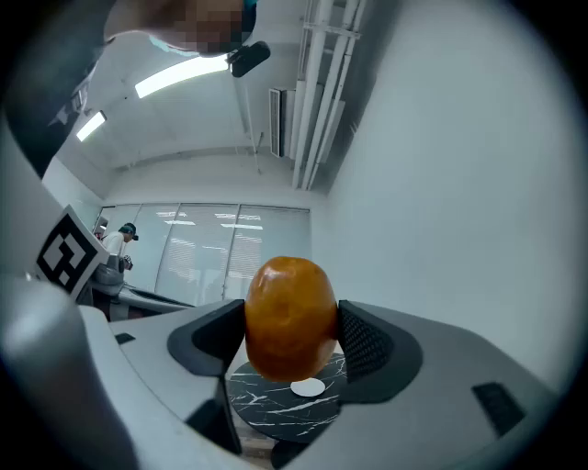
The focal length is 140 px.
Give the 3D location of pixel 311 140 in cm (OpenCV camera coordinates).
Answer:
(22.2, -115.7, 151.8)

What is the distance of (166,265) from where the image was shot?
1.566 m

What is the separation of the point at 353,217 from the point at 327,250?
2.228 ft

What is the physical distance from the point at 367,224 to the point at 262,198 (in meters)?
1.622

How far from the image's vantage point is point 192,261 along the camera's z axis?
5.423 feet

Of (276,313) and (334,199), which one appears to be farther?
(334,199)

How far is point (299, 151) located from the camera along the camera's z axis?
1643mm

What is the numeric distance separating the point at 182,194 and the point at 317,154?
236.7cm

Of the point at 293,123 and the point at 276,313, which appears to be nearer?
the point at 276,313

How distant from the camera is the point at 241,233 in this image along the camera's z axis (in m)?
1.896

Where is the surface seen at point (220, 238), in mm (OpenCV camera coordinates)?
(-1031, 55, 1828)

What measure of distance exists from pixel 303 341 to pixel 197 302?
2032 mm

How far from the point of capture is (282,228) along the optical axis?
78.50 inches

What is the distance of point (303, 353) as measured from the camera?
0.218ft

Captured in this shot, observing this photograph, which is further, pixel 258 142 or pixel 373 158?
pixel 258 142

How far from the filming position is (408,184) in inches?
24.87

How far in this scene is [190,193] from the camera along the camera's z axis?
2065mm

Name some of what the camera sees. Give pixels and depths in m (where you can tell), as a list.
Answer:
- food (290, 318): 0.067 m
- plate (309, 386)
